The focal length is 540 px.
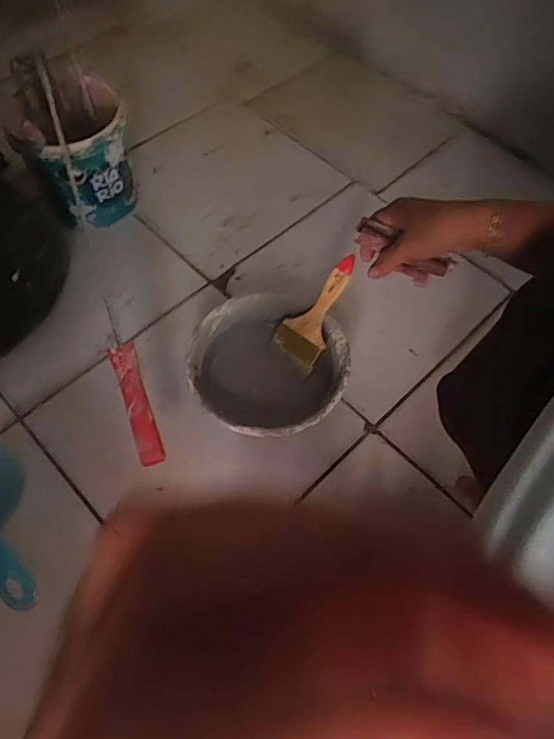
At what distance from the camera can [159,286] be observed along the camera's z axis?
817mm

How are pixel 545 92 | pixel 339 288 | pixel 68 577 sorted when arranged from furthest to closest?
pixel 545 92, pixel 339 288, pixel 68 577

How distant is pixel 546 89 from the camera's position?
3.173 ft

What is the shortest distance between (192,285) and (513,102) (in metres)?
0.70

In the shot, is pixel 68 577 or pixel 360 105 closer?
pixel 68 577

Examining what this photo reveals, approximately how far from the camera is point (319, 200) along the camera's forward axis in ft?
2.93

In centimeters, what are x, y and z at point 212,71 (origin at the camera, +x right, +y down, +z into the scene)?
(-16.8, -77.8, 140.4)

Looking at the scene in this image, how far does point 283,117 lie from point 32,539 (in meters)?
0.95

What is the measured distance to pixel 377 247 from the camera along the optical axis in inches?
22.96

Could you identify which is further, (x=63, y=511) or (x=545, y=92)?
(x=545, y=92)

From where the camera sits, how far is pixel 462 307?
2.643 feet

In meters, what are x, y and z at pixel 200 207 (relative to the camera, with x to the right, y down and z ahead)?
(-0.125, -0.265, 0.883)

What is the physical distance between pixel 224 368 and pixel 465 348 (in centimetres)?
33.1

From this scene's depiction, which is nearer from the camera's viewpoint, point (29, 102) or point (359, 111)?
point (29, 102)

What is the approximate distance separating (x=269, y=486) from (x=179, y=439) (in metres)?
0.13

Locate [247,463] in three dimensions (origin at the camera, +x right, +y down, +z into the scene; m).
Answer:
(-0.038, 0.121, 0.699)

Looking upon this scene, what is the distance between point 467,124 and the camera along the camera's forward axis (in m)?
1.03

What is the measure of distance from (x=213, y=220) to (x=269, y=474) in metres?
0.42

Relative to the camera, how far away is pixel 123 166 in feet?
2.60

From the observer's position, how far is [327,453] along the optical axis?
2.315ft

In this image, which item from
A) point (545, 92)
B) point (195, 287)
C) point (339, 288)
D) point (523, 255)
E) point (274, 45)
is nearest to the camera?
point (523, 255)

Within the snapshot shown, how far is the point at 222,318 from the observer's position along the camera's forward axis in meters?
0.71
